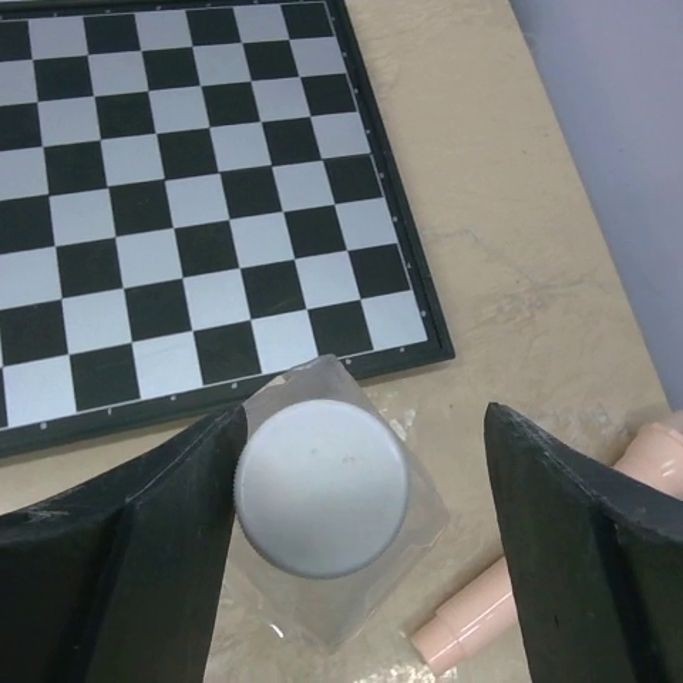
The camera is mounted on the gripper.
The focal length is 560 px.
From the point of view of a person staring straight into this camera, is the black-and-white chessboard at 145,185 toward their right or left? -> right
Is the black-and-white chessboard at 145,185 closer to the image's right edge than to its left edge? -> no
